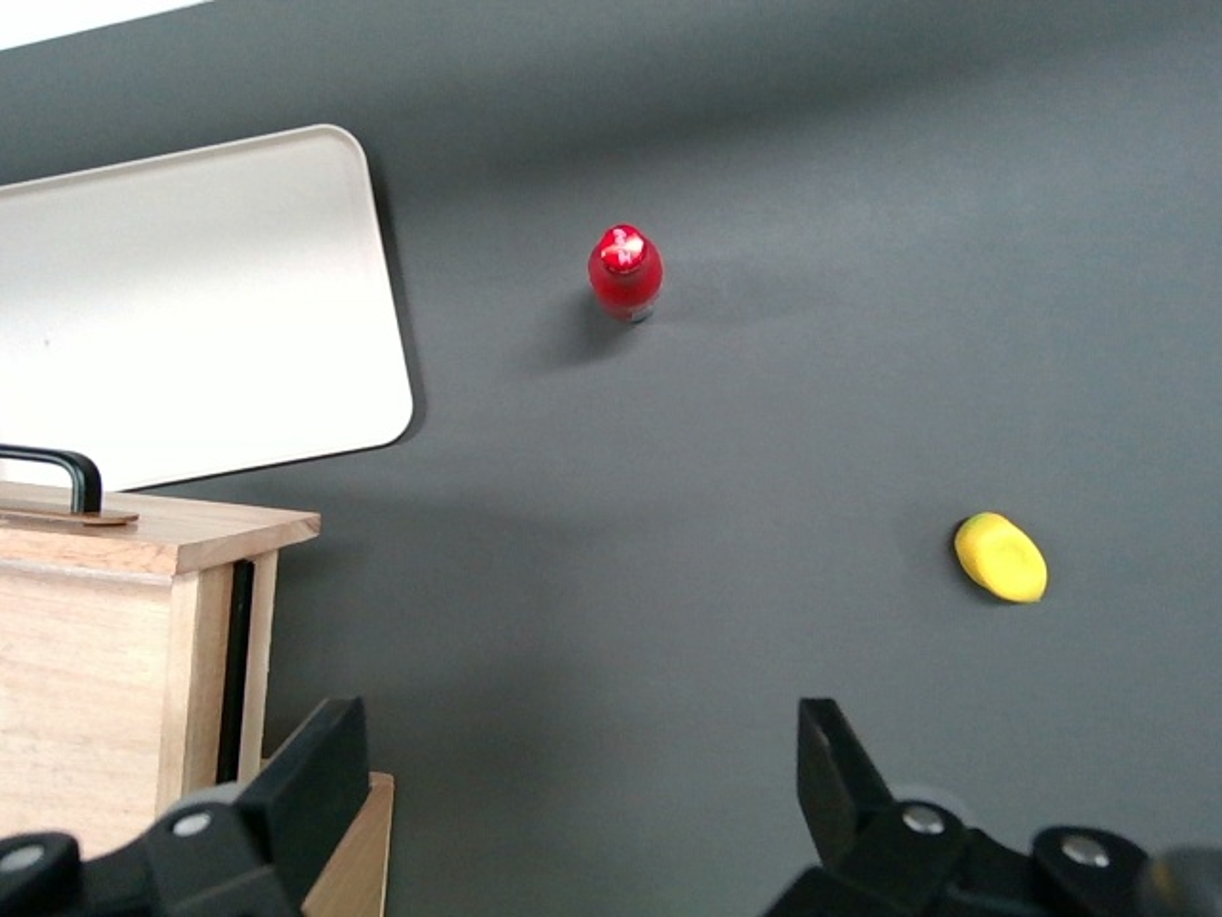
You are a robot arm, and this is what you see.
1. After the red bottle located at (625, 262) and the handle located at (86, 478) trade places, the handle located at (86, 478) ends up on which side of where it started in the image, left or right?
right
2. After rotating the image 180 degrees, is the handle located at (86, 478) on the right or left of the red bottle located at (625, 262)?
right
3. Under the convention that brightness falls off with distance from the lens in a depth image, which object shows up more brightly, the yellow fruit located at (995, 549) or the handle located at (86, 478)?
the handle
